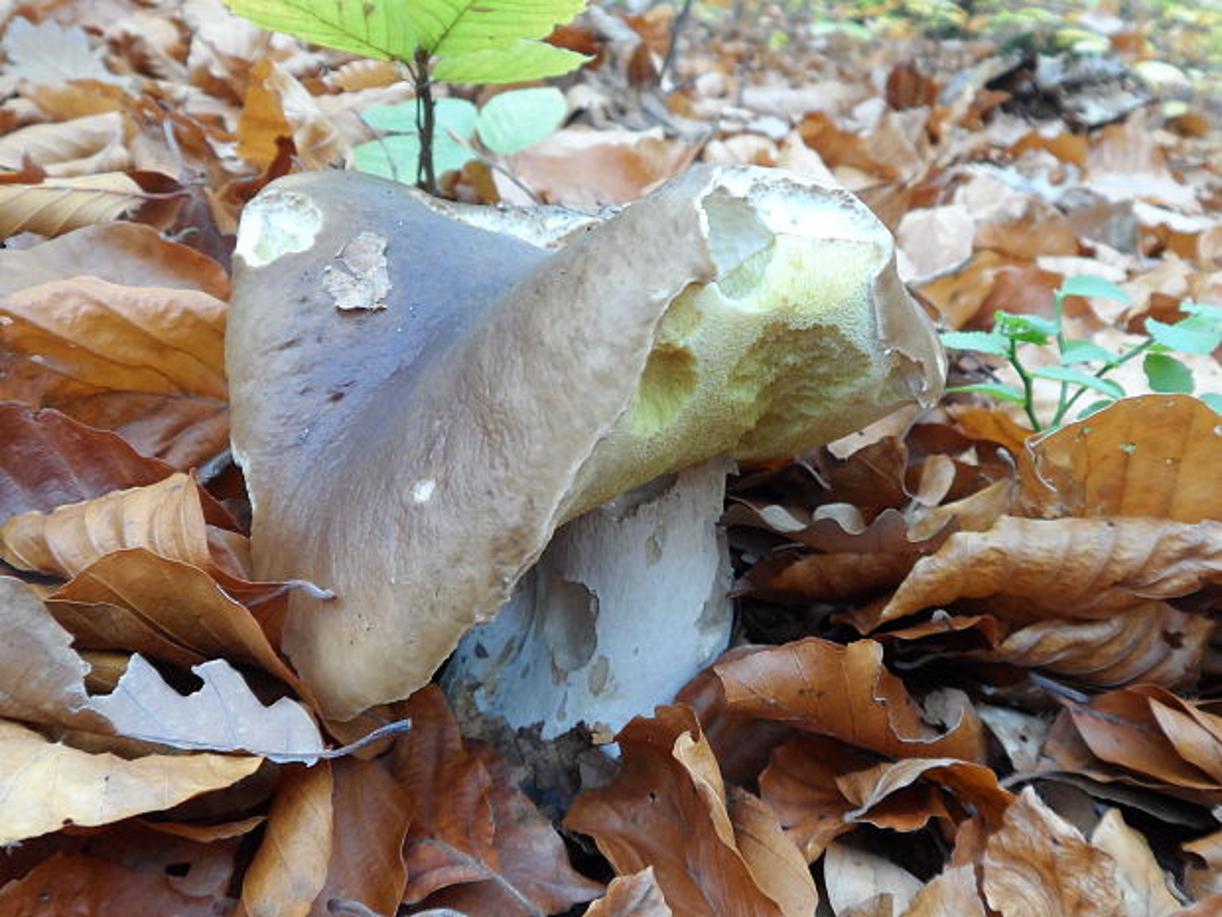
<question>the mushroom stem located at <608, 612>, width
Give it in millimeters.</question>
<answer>45mm.</answer>
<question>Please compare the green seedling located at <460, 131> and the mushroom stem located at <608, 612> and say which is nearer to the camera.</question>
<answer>The mushroom stem.</answer>
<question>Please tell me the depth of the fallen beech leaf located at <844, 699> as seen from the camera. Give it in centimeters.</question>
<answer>29.5cm.</answer>
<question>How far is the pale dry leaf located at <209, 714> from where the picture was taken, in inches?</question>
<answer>10.1in.</answer>
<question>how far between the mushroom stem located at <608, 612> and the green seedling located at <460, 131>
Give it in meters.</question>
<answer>0.185m.</answer>
